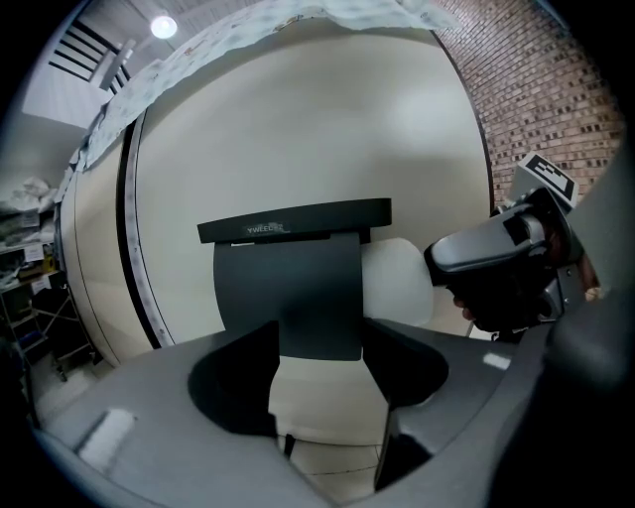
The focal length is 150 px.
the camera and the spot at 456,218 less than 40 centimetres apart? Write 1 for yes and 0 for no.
1
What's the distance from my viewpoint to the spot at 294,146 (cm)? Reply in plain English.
The distance between the lens and the spot at 294,146 is 18.9 centimetres.
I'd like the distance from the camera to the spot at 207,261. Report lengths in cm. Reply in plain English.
From the viewpoint of this photo, the spot at 207,261 is 25.9 centimetres away.
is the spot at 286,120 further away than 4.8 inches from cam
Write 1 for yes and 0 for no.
1
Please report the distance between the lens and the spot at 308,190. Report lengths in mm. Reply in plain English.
Looking through the camera, the spot at 308,190 is about 200 millimetres away.
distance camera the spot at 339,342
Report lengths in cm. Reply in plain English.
The range from the camera to the spot at 339,342 is 9.8 centimetres.
